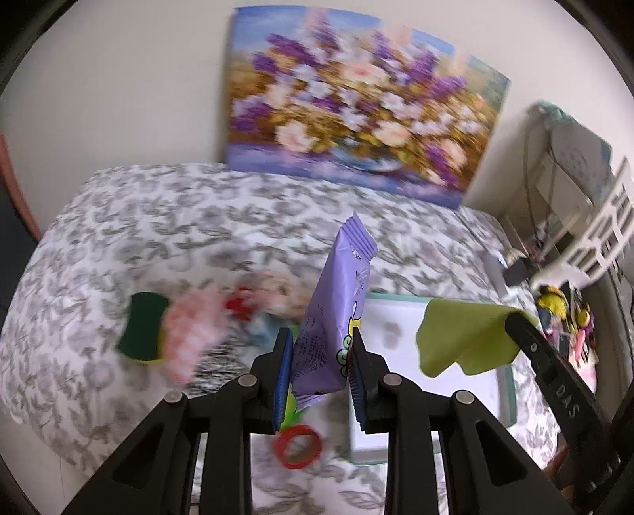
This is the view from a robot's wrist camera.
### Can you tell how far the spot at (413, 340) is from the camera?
33 centimetres

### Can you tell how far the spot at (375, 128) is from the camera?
43 centimetres

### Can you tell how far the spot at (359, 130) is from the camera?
44 centimetres

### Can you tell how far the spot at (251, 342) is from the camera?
30 centimetres

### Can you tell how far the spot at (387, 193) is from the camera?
54 centimetres

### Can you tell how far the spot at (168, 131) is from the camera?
46 centimetres

